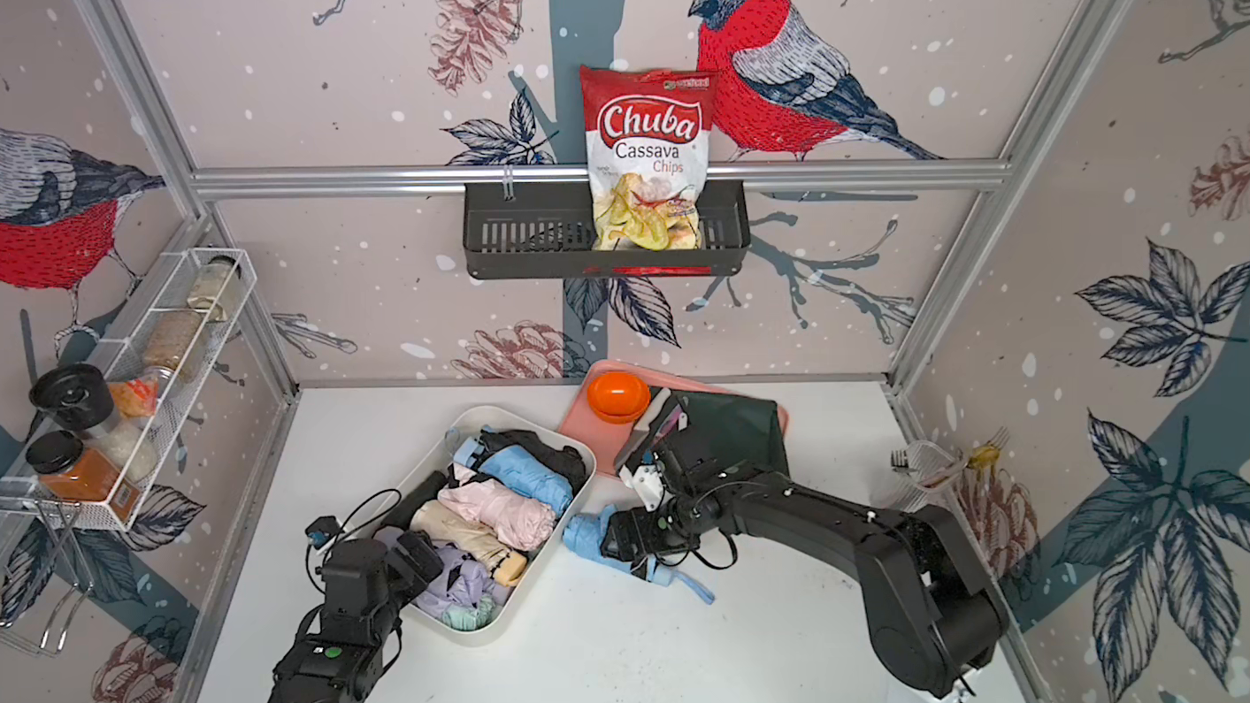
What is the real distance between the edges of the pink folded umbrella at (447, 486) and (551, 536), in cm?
17.0
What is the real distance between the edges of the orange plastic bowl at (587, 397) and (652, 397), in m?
0.11
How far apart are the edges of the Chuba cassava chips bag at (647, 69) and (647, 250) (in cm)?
23.0
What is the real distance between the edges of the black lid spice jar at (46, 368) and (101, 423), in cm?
7.7
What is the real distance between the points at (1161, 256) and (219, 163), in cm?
120.7
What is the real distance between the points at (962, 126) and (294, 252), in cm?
104.6
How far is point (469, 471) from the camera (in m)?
0.97
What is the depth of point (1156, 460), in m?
0.74
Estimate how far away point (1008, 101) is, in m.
0.89
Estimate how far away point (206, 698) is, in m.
0.86
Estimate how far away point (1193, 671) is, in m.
0.70
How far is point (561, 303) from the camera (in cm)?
115.9
